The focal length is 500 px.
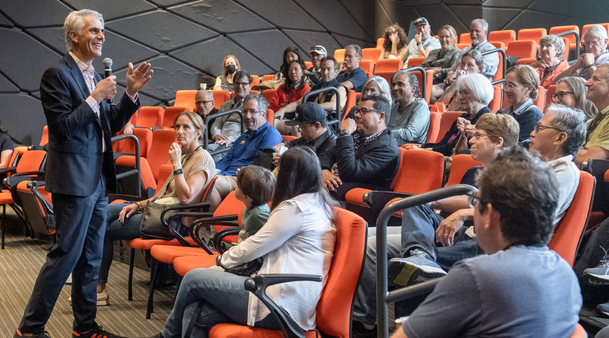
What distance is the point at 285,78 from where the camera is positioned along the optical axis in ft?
17.3

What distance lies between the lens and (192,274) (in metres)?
1.70

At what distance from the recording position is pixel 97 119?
204cm

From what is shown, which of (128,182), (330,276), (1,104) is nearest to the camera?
(330,276)

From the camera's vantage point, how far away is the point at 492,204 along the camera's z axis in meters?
0.87

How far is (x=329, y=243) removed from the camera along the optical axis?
1.65 meters

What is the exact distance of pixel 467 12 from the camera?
771 centimetres

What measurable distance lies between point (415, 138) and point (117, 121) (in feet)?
6.70

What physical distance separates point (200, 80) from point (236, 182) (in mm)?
5480

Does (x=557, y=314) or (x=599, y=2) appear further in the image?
(x=599, y=2)

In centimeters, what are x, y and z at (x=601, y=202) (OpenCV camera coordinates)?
(140, 16, 238)

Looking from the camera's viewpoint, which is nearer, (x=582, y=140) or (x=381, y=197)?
(x=582, y=140)

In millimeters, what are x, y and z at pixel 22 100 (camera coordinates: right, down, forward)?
(-3410, -830, 6090)

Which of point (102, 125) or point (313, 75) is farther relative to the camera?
point (313, 75)

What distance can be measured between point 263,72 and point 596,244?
6169 mm

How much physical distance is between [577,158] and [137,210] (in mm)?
2367

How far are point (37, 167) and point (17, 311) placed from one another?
80.0 inches

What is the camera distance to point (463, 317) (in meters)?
0.80

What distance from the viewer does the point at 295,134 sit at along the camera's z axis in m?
4.27

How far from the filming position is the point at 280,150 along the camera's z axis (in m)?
3.21

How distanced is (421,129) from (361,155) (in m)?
0.80

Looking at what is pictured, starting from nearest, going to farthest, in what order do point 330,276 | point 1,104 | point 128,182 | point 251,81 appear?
point 330,276 < point 128,182 < point 251,81 < point 1,104

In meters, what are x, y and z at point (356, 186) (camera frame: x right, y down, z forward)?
(0.29, 0.10, 2.82)
